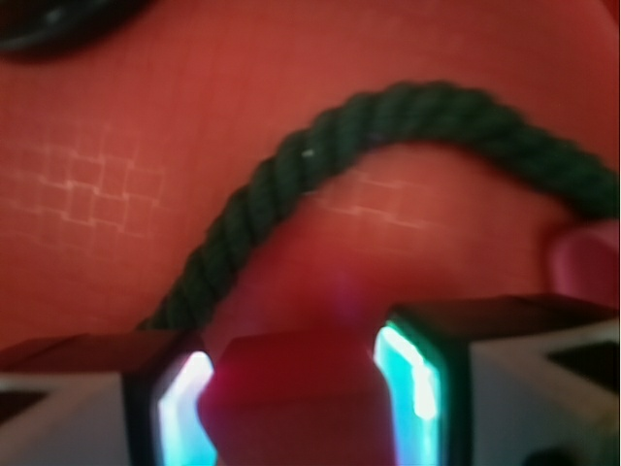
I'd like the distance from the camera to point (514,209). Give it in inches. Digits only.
3.1
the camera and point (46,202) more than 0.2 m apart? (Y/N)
N
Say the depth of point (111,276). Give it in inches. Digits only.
3.2
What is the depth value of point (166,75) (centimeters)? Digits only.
7.8
